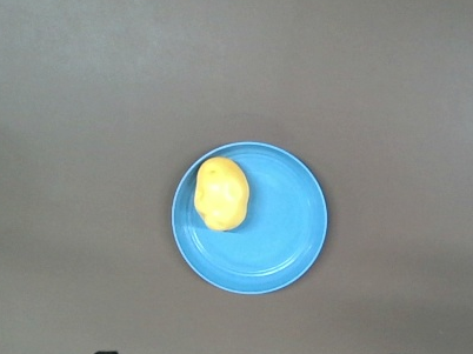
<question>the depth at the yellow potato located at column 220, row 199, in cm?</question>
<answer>55.2 cm or so.</answer>
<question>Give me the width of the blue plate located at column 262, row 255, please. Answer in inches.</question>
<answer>It measures about 7.9 in.</answer>
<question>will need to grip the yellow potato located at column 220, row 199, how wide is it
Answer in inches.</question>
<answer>About 2.5 in across.</answer>
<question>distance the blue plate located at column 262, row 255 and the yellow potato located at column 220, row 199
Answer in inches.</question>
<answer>Close to 4.3 in.</answer>
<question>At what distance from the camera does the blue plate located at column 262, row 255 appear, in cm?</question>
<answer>Around 61.3 cm.</answer>
